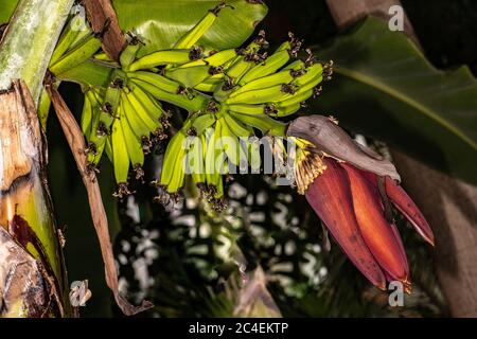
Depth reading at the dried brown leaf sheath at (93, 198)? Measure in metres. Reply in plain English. Looks like 1.83 metres.
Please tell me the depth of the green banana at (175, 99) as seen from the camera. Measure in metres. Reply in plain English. Close to 1.91 metres.
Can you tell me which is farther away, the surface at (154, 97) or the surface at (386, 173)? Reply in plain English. That would be the surface at (154, 97).
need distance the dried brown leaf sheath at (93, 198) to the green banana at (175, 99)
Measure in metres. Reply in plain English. 0.21 metres or so.
